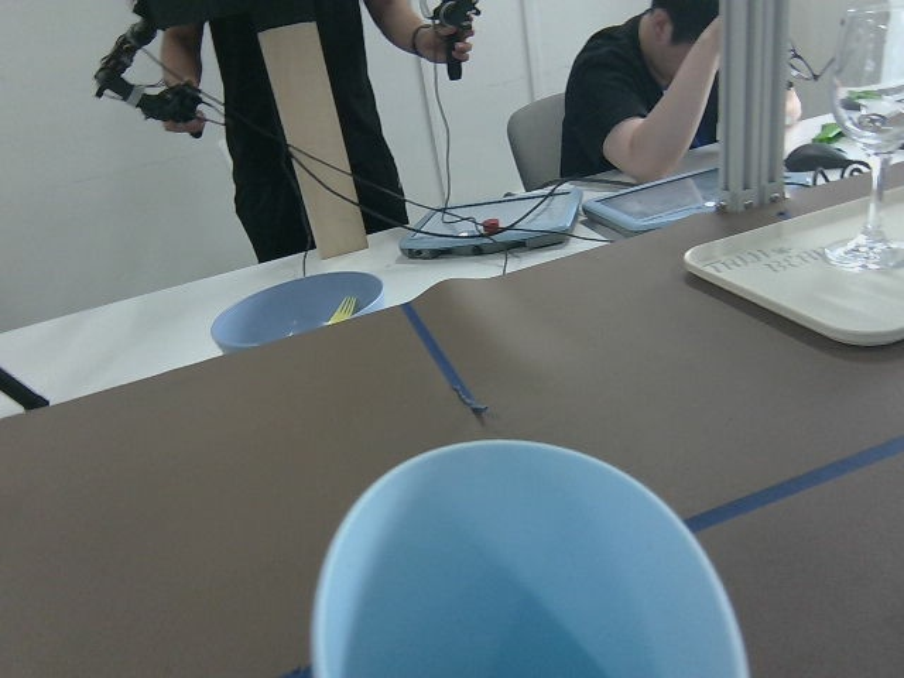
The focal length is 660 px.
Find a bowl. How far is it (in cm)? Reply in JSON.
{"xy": [293, 307], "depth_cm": 80.9}
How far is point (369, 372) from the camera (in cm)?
54.2
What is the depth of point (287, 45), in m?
1.079
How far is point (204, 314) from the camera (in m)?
1.070
